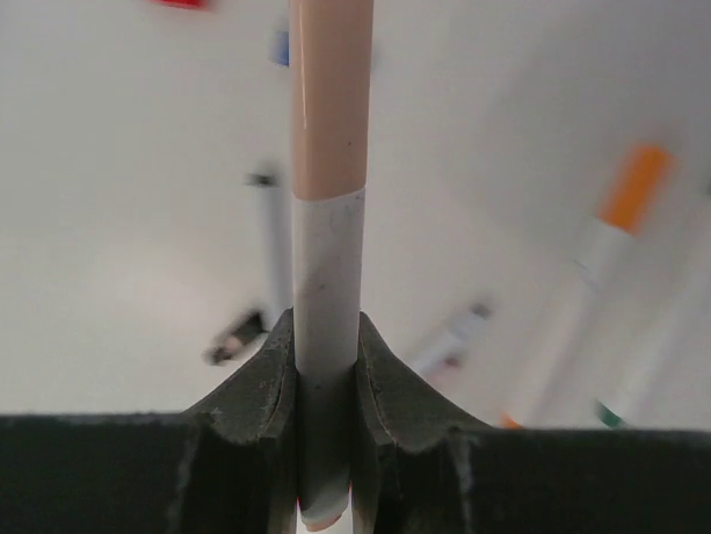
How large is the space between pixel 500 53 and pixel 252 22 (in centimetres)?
10.7

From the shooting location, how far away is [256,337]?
0.236 m

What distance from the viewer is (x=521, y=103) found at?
19.6 cm

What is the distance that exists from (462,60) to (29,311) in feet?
0.866

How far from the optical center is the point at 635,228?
18.9cm

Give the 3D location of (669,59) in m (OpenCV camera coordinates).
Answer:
(0.112, -0.074, 0.182)

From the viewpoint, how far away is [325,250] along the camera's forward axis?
96 mm

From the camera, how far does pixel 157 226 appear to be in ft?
0.806

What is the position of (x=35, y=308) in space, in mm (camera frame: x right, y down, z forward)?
(-182, 23, 274)

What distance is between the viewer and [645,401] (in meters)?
0.196

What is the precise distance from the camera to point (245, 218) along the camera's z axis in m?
0.233

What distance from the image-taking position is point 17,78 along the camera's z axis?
0.826ft

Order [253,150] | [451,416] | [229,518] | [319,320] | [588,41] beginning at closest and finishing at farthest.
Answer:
[229,518] < [451,416] < [319,320] < [588,41] < [253,150]

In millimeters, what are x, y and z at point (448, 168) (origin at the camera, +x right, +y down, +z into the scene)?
(38, -40, 207)

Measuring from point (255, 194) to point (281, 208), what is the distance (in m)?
0.017

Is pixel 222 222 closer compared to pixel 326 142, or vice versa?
pixel 326 142

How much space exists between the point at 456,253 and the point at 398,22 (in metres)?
0.097

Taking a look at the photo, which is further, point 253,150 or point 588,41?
point 253,150

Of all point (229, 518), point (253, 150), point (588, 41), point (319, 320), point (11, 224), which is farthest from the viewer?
point (11, 224)

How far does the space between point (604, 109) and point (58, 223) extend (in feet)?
0.871

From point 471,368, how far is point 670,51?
0.141 meters

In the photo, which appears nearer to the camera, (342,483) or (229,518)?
(229,518)

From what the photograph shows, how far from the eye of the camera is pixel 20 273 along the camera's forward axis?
27.3cm
